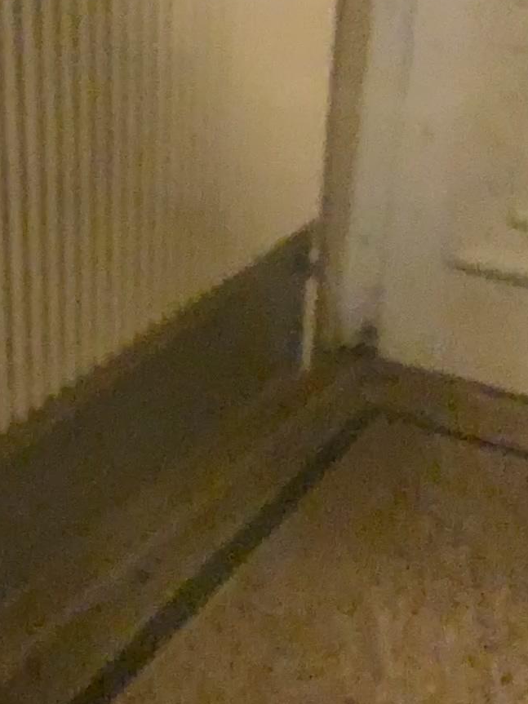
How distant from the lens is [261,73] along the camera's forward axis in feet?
8.51

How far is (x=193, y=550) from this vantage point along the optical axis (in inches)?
98.9

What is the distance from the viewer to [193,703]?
6.94 feet

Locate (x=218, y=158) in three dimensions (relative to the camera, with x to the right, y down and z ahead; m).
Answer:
(-0.09, -0.37, 2.52)

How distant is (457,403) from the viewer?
3074mm

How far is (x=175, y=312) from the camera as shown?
2.56 m

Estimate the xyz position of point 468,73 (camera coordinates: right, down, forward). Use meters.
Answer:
(0.46, -0.62, 2.99)

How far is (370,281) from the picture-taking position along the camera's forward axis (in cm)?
321

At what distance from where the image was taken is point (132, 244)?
2.29 m

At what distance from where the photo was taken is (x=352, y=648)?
7.47ft

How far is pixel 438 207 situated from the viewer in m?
3.11

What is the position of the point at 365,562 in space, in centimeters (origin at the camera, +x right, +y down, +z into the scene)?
(19, 40, 252)
